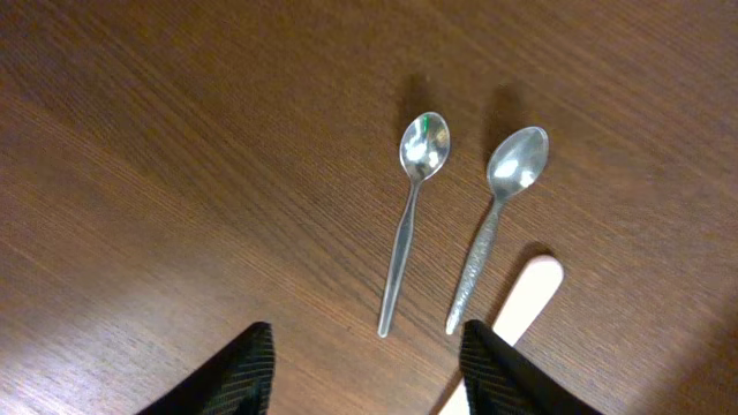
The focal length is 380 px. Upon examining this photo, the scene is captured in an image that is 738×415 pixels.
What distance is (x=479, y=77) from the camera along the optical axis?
0.216m

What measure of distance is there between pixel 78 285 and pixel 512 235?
287 mm

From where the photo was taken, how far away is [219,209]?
0.779ft

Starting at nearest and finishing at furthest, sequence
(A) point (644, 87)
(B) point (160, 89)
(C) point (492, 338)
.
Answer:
1. (C) point (492, 338)
2. (A) point (644, 87)
3. (B) point (160, 89)

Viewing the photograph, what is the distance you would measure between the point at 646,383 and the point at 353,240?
20.1cm

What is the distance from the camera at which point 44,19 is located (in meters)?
0.232

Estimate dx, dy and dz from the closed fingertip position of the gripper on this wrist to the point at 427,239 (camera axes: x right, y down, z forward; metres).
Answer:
(0.035, -0.015, 0.133)

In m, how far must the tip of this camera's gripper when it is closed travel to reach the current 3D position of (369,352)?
0.156

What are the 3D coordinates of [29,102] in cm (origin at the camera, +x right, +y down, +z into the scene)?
(-22.1, -6.9, 24.0)

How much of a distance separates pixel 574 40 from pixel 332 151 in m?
0.152

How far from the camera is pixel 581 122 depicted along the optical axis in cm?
21.4

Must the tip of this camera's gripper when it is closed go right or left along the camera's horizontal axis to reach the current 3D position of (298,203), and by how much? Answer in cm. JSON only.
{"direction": "left", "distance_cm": 4.4}

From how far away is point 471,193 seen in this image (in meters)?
0.223

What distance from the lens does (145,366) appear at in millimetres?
255

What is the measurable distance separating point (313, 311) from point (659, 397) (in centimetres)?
22.1

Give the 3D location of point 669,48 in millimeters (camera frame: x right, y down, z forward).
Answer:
(166, -89, 206)

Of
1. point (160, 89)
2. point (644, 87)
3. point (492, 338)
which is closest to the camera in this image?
point (492, 338)

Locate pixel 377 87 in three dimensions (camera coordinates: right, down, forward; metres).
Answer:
(0.004, -0.072, 0.221)

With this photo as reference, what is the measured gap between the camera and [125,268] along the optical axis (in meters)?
0.248

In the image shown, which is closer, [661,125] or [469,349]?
[469,349]

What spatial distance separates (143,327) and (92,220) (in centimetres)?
7.9

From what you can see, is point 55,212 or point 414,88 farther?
point 55,212

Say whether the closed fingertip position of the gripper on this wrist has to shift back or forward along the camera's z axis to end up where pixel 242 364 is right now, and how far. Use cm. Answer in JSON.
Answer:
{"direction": "back", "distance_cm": 2.2}

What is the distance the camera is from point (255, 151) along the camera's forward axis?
23.1cm

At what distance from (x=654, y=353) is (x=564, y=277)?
0.238ft

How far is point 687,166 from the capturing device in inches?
8.33

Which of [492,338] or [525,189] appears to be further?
[525,189]
